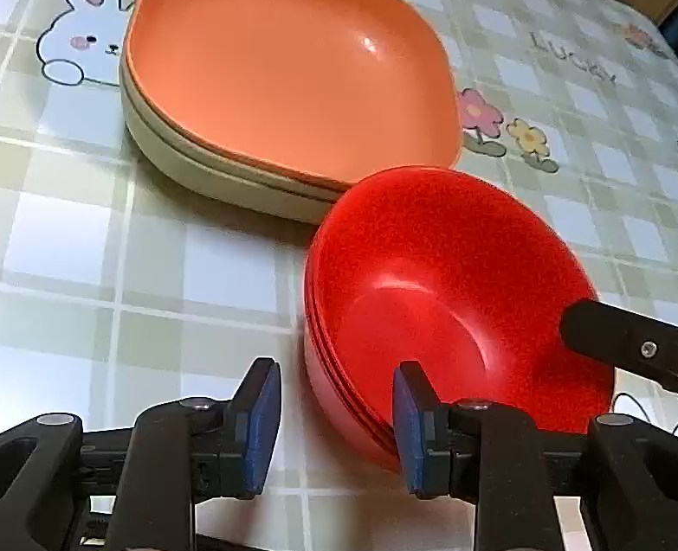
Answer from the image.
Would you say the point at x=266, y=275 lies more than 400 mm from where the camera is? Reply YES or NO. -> NO
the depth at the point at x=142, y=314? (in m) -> 0.204 m.
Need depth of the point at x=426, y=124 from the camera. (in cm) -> The depth is 28.2 cm.
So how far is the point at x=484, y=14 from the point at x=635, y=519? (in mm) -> The distance is about 425 mm.
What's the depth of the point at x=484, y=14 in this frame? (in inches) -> Close to 16.9 in.
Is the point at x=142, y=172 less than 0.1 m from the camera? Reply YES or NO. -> NO
